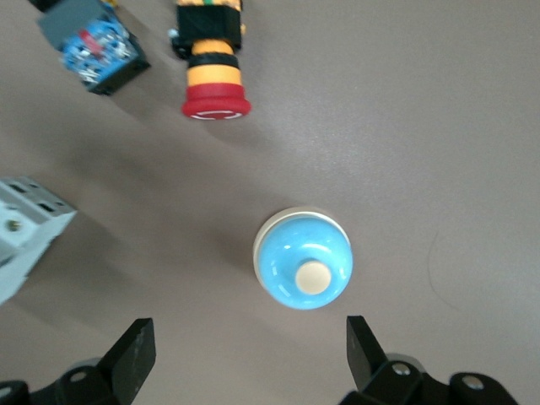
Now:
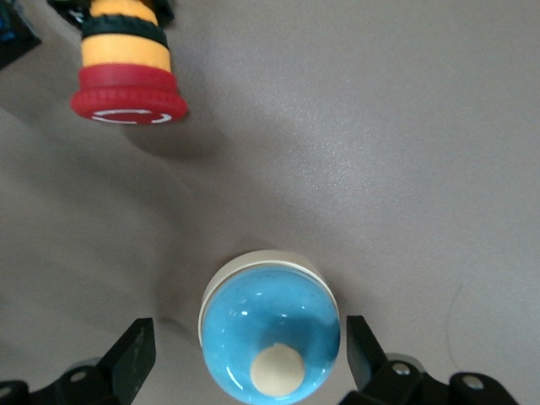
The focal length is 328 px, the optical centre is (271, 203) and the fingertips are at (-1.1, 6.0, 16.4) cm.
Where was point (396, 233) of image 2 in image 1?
[391, 194]
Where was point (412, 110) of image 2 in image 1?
[400, 107]
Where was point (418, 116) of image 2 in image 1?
[404, 111]
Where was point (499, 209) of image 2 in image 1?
[464, 177]
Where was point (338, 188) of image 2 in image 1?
[349, 162]
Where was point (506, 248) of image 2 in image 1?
[470, 205]
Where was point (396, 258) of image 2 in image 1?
[391, 212]
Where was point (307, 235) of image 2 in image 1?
[328, 196]
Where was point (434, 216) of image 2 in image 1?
[418, 182]
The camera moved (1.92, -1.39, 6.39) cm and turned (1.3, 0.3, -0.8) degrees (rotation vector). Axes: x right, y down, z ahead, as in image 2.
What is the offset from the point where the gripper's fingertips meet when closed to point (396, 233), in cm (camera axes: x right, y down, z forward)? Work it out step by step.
In image 1: (391, 194)
Lens distortion: small
Corrected for the turn = (391, 194) rotated by (-1.3, -0.3, 0.8) degrees = (389, 203)
Shift in y = 203 - 233 = -30 px
Pixels from centre = 203 - 203 = 0 px
Depth = (focal length * move down - pixels from centre * move ahead) / shift = (328 * (-1.39) - 0 * 6.39) / (-30) = (-455.92 - 0) / (-30) = -455.92 / (-30) = 15.2 cm
Right of the camera = (x - centre x) * depth / focal length = (396 - 271) * 15.2 / 328 = 5.8 cm
Down from the camera = (y - centre y) * depth / focal length = (233 - 203) * 15.2 / 328 = 1.4 cm
Offset = (right, down, depth) - fingertips = (5.8, 1.4, 15.2) - (-1.1, 6.0, 16.4) = (6.9, -4.6, -1.2) cm
If I closed now, would that point be between the fingertips? no
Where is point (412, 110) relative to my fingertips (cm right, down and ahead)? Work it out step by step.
In image 1: (400, 107)
Lens distortion: small, but the parallax is too slight for a reliable depth
Depth ≈ 14.4 cm
Right of the camera = (x - centre x) * depth / focal length = (412 - 271) * 14.4 / 328 = 6.2 cm
Down from the camera = (y - centre y) * depth / focal length = (110 - 203) * 14.4 / 328 = -4.1 cm
Offset = (right, down, depth) - fingertips = (6.2, -4.1, 14.4) - (-1.1, 6.0, 16.4) = (7.3, -10.1, -2.0) cm
If I closed now, would that point be between the fingertips? no
